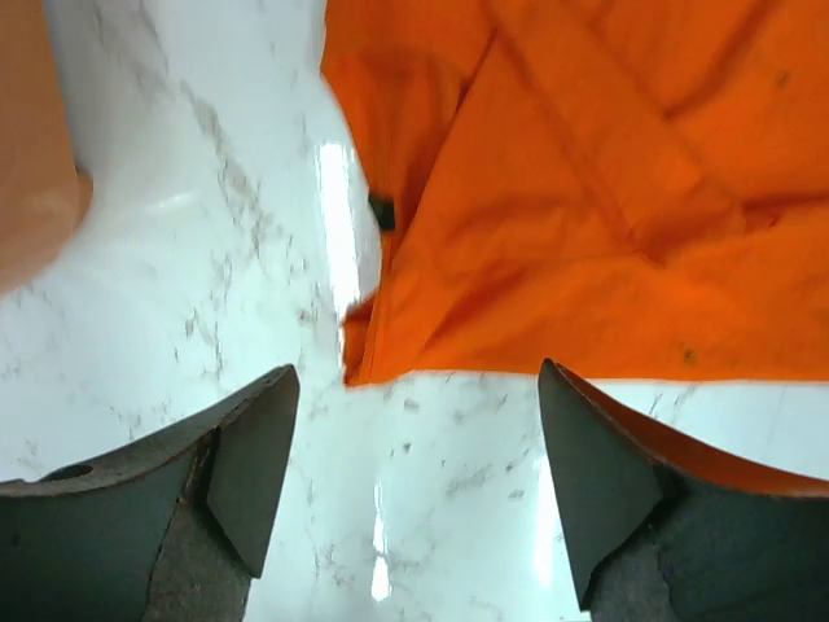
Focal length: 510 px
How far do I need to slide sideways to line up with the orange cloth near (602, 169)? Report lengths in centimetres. Right by 9.4 cm
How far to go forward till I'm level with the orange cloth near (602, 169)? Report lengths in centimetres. Approx. 13.9 cm
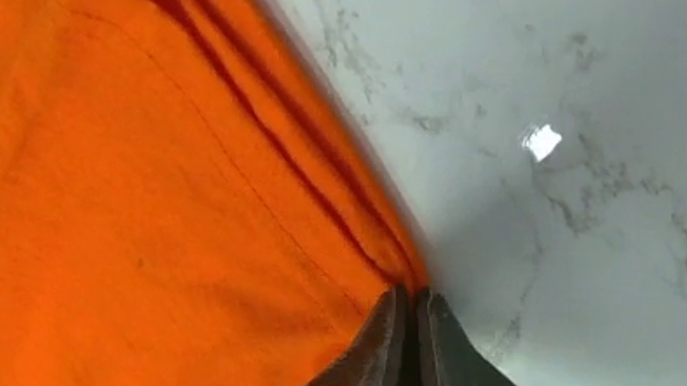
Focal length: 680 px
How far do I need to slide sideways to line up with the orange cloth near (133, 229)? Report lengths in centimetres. Left by 7.5 cm
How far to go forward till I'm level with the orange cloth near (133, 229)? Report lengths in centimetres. Approx. 3.4 cm
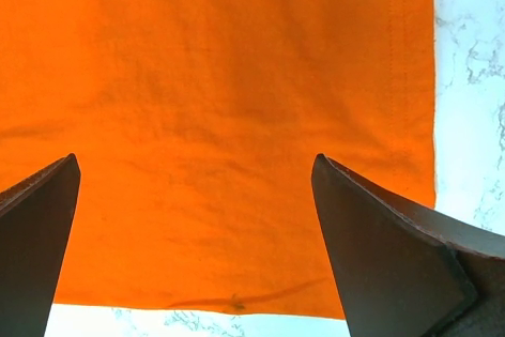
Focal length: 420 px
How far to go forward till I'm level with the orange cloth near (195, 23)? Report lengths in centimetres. Approx. 10.9 cm
